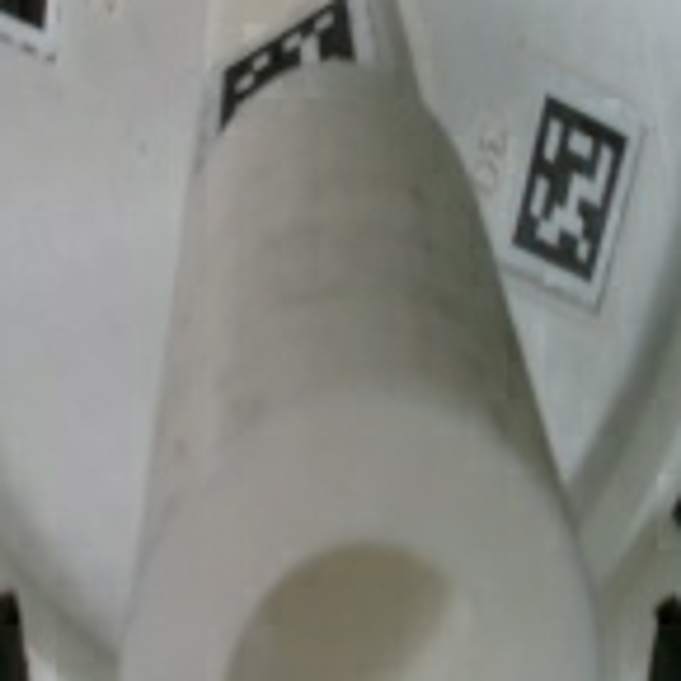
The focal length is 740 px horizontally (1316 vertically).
the surface at (x=429, y=213)-the surface at (x=100, y=415) closer to camera ... the surface at (x=429, y=213)
camera range to the surface at (x=655, y=274) ... 17.6 cm
the surface at (x=462, y=495)-to-surface at (x=30, y=453) depth gap ... 10.3 cm
distance from camera to the surface at (x=288, y=190) ... 7.5 cm
